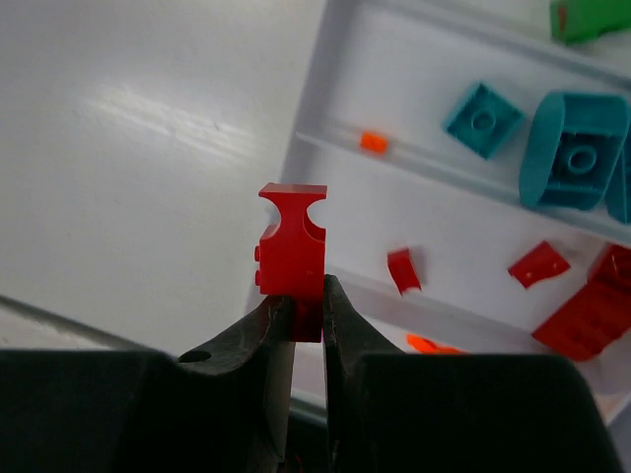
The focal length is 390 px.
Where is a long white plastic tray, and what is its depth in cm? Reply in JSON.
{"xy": [395, 63], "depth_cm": 22.7}
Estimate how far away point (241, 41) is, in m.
0.239
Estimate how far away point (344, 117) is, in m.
0.244
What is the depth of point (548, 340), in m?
0.275
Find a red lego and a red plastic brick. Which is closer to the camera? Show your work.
Red lego: at (290, 250), depth ≈ 12.0 cm
Red plastic brick: at (542, 263), depth ≈ 25.3 cm
Depths: 12.0 < 25.3
Closer: red lego
